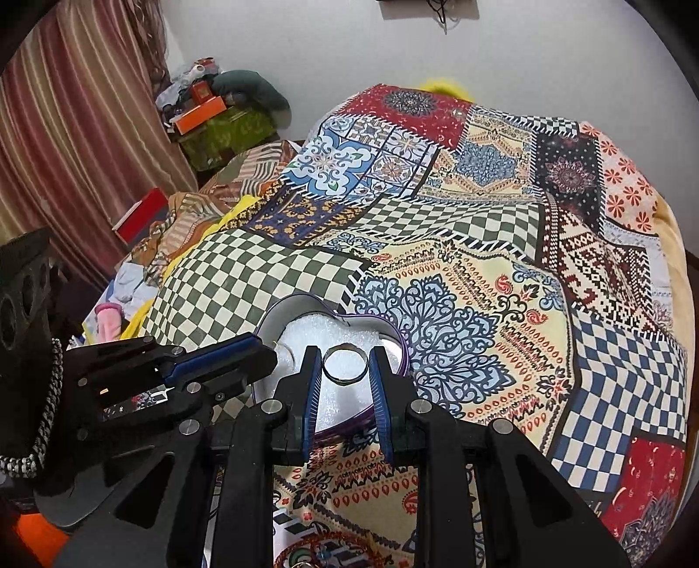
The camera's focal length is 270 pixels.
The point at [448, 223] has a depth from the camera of 24 cm.
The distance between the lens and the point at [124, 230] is 86 cm.
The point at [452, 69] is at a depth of 80 cm.
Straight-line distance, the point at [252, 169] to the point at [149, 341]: 94 cm.
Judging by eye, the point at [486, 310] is 18 cm from the camera.
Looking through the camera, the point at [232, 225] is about 33 cm away.
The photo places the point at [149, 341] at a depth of 13 cm.
